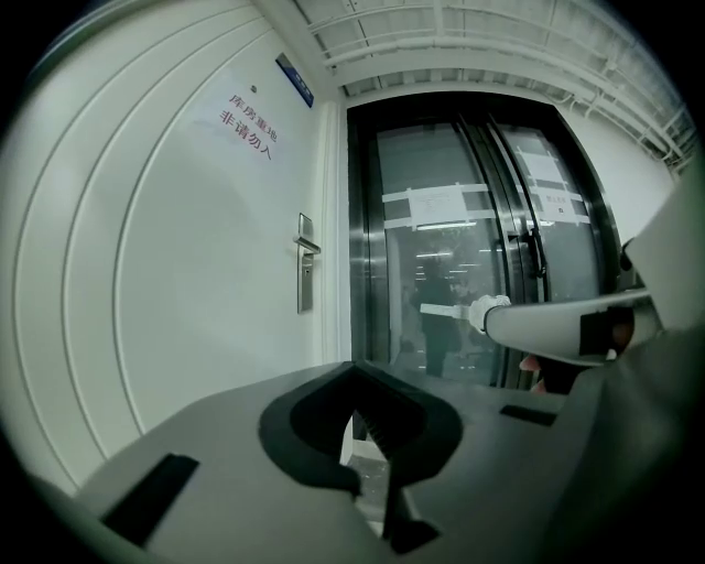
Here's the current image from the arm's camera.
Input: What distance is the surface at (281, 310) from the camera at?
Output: Measured from the camera, the surface at (281, 310) is 43.0 centimeters away.
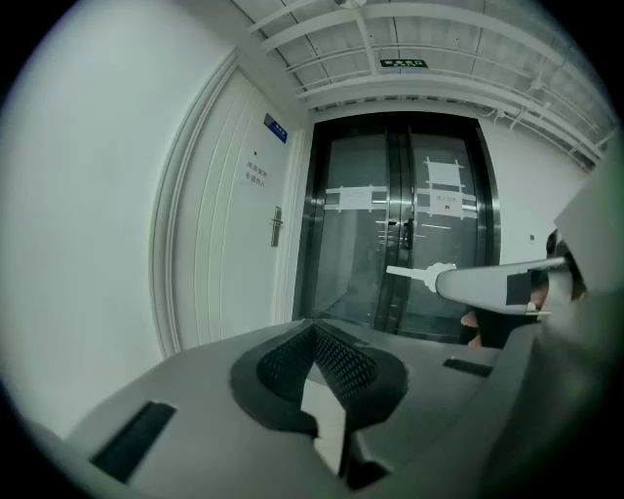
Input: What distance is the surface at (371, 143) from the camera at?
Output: Measured from the camera, the surface at (371, 143) is 134.5 centimeters away.
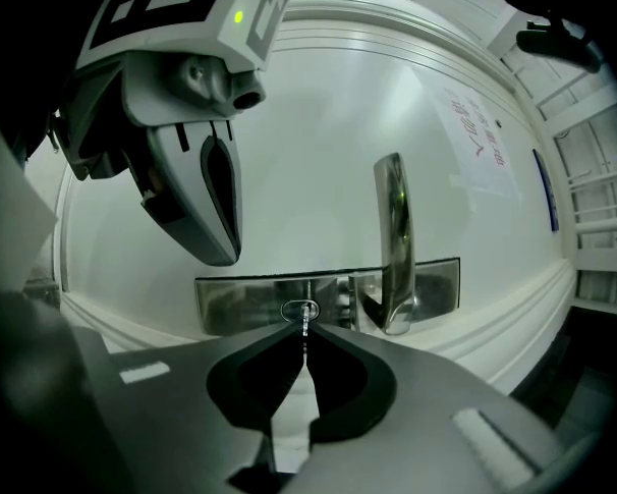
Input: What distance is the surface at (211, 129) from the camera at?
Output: Measured from the camera, the surface at (211, 129) is 6.8 centimeters away.
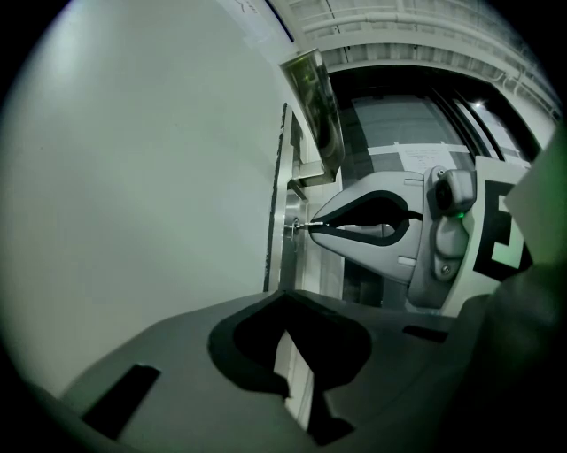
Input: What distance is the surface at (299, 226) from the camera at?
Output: Measured from the camera, the surface at (299, 226) is 15.6 centimeters away.
